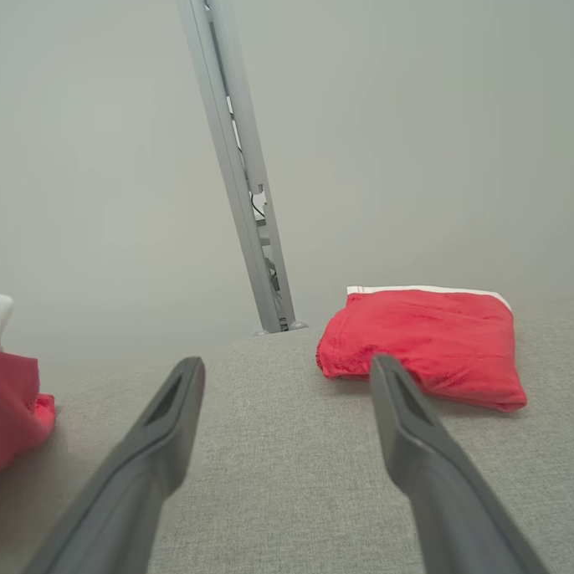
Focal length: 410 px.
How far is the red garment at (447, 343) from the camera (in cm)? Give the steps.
Actual size ≈ 14.4 cm
Edge pixels: (330, 321), (513, 356)
Size in the image = √((513 − 330)² + (356 − 321)²) = 186 px
Distance = focal length × actual size ÷ size in the image = 410 × 14.4 ÷ 186 = 31.7 cm
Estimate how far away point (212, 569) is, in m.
0.22
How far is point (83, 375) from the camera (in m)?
0.48
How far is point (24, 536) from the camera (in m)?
0.26
